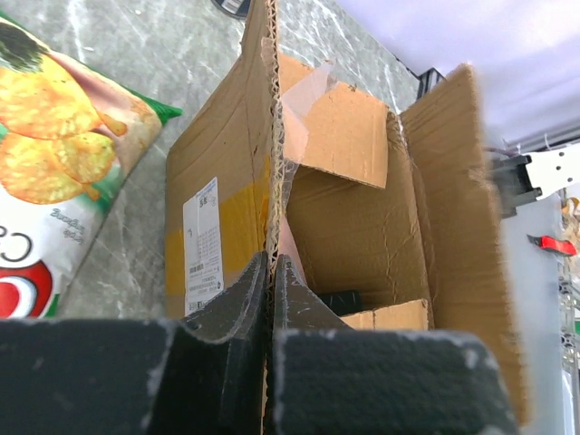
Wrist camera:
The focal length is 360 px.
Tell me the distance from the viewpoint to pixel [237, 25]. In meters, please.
roughly 0.461 m
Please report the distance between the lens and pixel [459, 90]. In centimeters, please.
roughly 26.5 cm
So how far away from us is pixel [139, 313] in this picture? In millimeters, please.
roughly 324 mm
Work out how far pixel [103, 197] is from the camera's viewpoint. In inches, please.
roughly 10.9 in
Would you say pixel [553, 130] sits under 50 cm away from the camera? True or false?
false
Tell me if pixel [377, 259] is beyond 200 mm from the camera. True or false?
true
